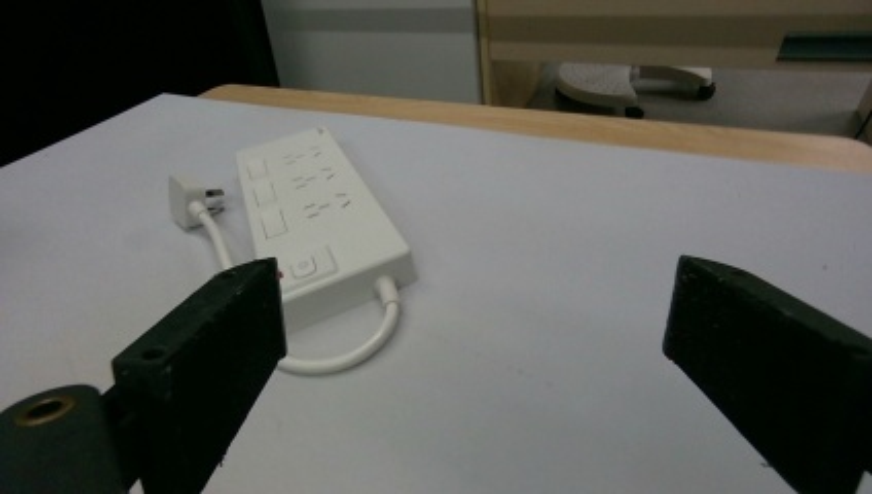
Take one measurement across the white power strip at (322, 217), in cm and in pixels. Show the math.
Physical size ≈ 8.4 cm
Opposite edges: (255, 247), (374, 195)
Apparent size = √((374 − 255)² + (247 − 195)²) = 130 px
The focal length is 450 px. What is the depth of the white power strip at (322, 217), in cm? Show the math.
Depth = focal length × physical size ÷ apparent size = 450 × 8.4 ÷ 130 = 29.1 cm
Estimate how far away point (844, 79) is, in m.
1.706
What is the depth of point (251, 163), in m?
0.370
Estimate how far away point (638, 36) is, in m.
1.250
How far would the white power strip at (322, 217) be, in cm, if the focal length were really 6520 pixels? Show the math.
Depth = focal length × physical size ÷ apparent size = 6520 × 8.4 ÷ 130 = 421.3 cm
